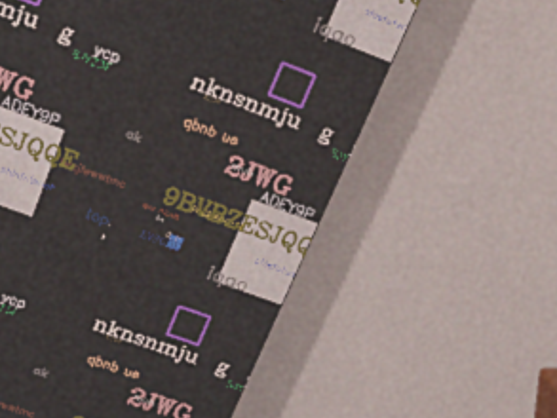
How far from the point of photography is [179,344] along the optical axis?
20.8 cm

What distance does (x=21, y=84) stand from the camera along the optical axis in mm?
185

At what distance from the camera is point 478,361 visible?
24.1 centimetres

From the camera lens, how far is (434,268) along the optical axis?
0.231m

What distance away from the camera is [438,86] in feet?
0.712

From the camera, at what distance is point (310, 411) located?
0.783 ft
